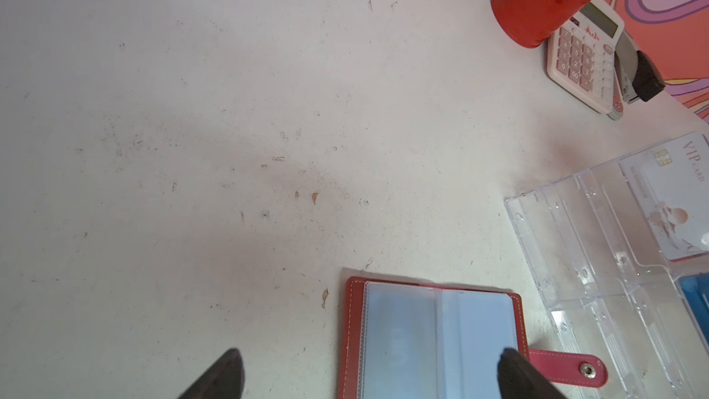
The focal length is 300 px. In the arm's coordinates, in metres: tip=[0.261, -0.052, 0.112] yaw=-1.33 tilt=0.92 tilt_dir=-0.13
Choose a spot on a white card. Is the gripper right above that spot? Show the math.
White card: at (685, 198)
Where the gripper would land: (295, 349)
Offset right in the picture ≈ 0.292 m
Offset up in the picture ≈ 0.100 m
Picture right, in the arm's axes = (cos(yaw), sin(yaw)) = (cos(-1.33), sin(-1.33)) = (0.238, -0.971)
Picture up, in the arm's axes = (-sin(yaw), cos(yaw)) = (0.971, 0.238)
Move = offset right * picture right + offset up * picture up = 0.292 * (0.238, -0.971) + 0.100 * (0.971, 0.238) = (0.167, -0.260) m
Target = tip + move = (0.261, -0.052) + (0.167, -0.260) = (0.428, -0.312) m
Distance to move = sqrt(0.167^2 + (-0.260)^2) = 0.309 m
Lined up (within 0.02 m)? 0.309 >= 0.02, so no
